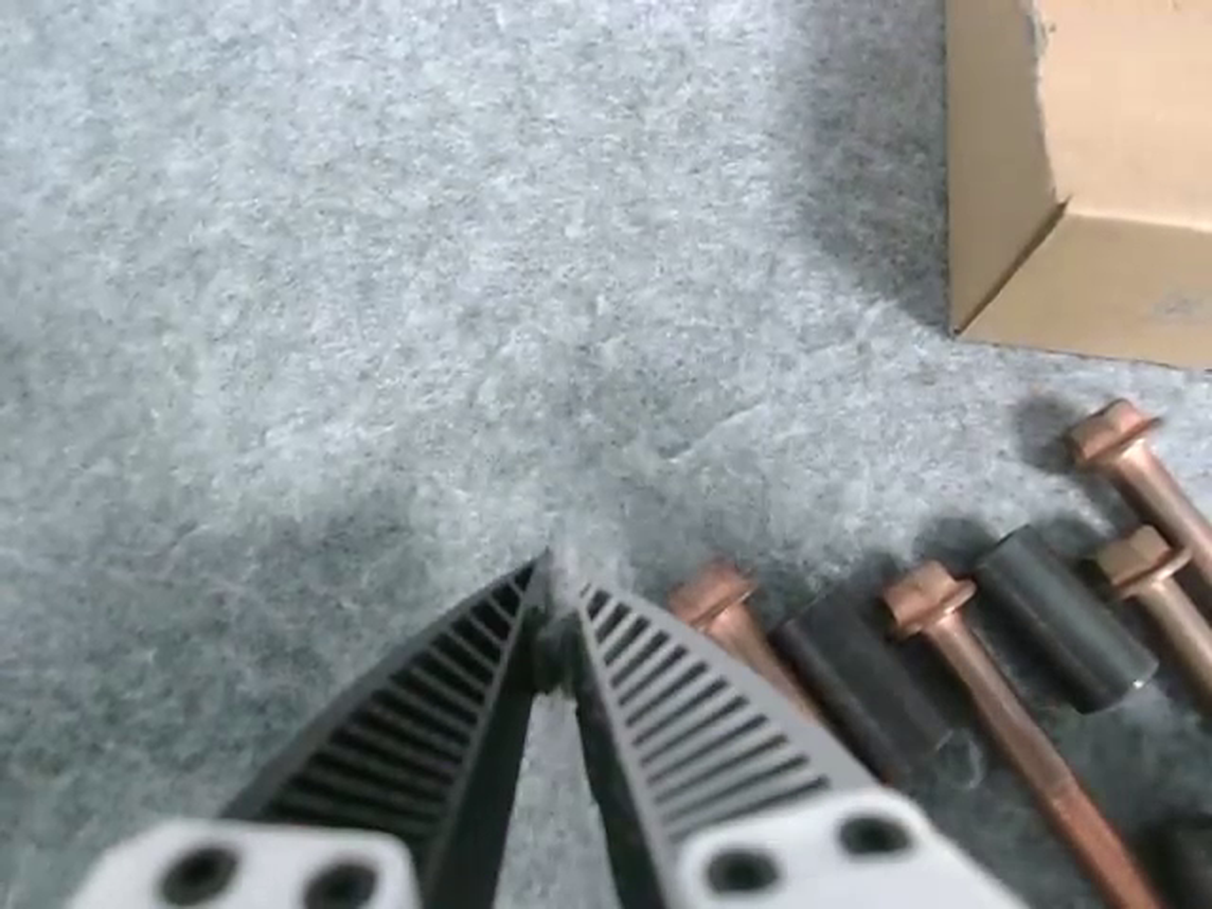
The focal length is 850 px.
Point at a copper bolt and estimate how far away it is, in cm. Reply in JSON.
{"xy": [928, 597], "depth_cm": 15.9}
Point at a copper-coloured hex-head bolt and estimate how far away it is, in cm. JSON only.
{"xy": [1108, 444], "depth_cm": 17.3}
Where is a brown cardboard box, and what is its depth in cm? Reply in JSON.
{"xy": [1080, 99], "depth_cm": 15.5}
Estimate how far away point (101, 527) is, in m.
0.176
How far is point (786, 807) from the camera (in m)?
0.077
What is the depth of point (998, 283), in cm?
17.0
